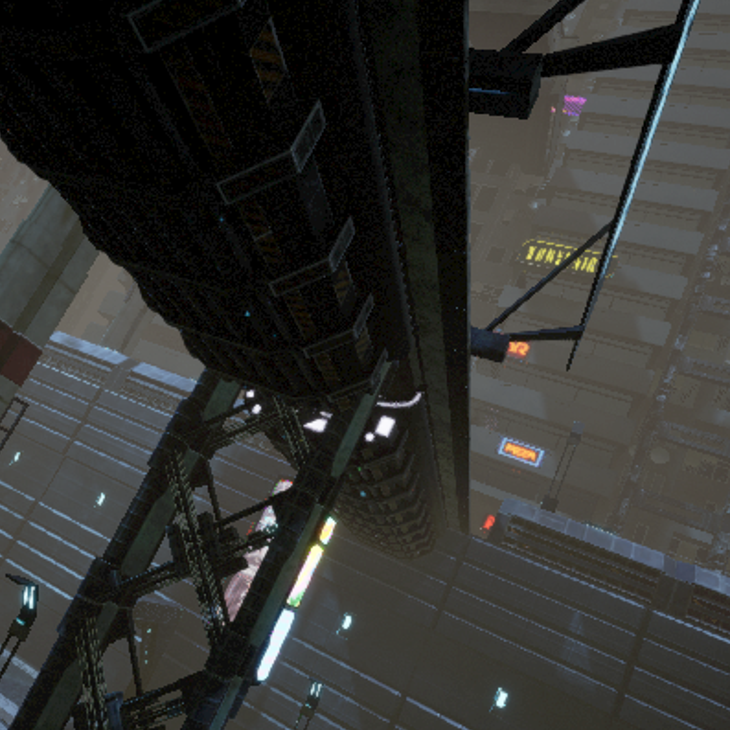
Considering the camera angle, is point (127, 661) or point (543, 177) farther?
point (543, 177)

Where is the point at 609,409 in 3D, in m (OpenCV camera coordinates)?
(12.81, 2.60, 32.95)

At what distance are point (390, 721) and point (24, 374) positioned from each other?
52.4 feet

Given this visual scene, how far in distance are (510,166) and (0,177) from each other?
5114 centimetres

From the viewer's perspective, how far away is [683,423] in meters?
34.6

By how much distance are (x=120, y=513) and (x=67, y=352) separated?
32.3ft

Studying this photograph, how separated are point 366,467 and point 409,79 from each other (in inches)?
278

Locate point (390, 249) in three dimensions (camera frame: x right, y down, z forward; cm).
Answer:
(25, -129, 714)

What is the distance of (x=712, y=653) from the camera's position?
18424 mm

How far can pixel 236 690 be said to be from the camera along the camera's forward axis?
27.4 ft

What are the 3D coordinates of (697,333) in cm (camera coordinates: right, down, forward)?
(1903, -145, 3714)

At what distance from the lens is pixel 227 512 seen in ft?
75.7

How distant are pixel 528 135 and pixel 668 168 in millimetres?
8491

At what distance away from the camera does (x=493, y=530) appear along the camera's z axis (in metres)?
21.6

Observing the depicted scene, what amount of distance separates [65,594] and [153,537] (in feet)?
55.3

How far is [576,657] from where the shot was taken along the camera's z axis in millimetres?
18839

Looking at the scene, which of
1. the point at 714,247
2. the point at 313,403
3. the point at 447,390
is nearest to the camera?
the point at 313,403

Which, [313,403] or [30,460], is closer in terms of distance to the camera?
[313,403]

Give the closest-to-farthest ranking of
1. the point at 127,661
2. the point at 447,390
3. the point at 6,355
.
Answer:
1. the point at 447,390
2. the point at 6,355
3. the point at 127,661

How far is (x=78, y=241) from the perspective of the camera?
50.4ft

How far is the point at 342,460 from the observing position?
32.4 ft

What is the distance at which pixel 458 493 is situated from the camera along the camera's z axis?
1733 cm

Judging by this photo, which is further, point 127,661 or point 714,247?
point 714,247
